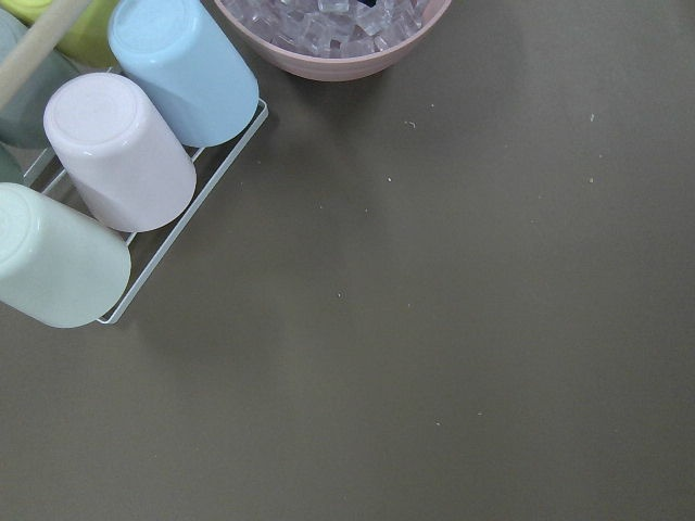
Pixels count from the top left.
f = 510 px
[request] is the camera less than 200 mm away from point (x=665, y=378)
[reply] no
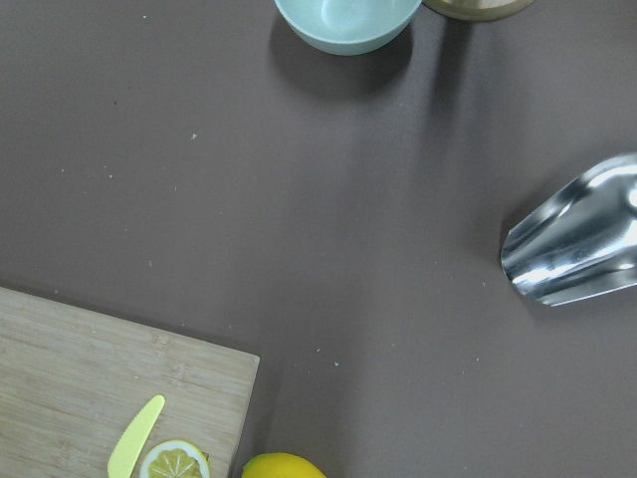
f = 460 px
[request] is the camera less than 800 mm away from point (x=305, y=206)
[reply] yes
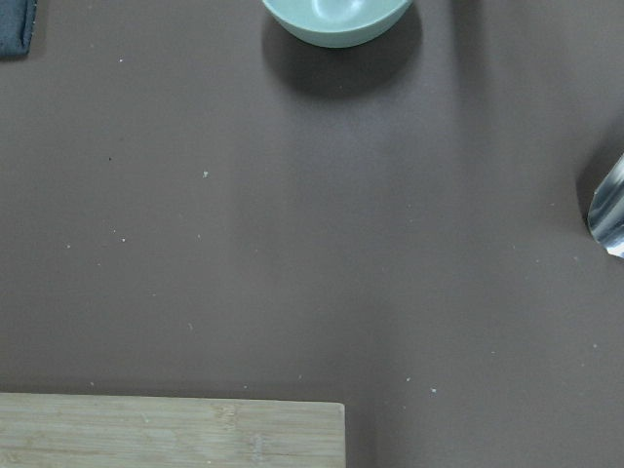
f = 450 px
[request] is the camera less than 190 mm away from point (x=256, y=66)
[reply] no
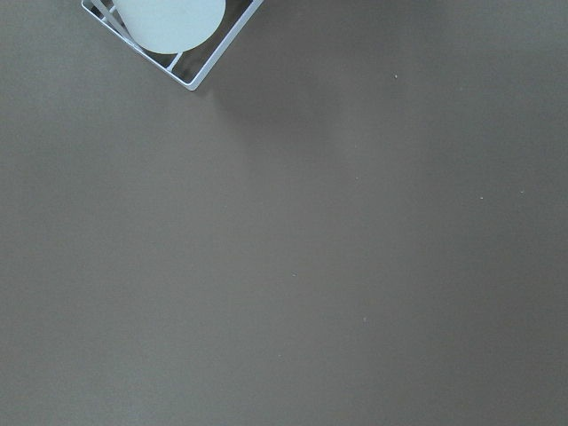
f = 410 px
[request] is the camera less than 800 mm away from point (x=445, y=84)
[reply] yes
